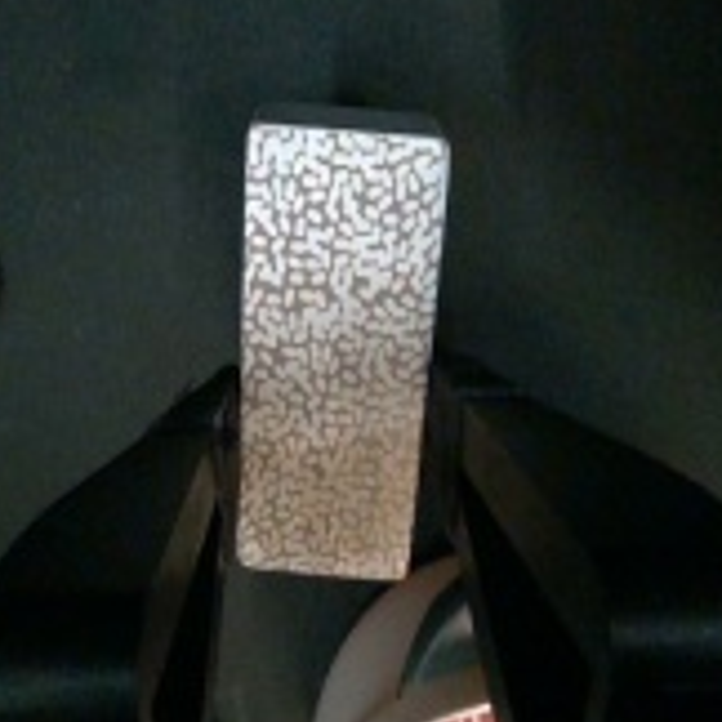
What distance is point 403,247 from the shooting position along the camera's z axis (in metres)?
0.13

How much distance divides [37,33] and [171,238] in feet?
0.18

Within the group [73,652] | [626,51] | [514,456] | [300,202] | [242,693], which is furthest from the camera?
[242,693]

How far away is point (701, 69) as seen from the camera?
6.84 inches

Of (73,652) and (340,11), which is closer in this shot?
(73,652)

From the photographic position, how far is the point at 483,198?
0.18 m

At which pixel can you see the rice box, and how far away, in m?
(345, 340), 0.133 m

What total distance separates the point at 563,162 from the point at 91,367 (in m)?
0.14

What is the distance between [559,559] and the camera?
3.39 inches

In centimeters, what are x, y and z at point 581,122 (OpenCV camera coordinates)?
(5.5, -4.5, 17.8)

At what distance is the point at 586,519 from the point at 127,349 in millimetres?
151

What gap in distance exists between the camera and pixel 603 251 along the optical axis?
18.7 cm

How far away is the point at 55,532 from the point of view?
8.1 cm

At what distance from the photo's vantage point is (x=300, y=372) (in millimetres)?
135

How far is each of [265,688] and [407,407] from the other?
0.12 meters

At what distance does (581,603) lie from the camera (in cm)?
8.1

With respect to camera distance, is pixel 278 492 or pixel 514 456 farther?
pixel 278 492

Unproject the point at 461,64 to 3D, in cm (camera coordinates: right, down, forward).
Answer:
(2.5, -5.6, 17.6)
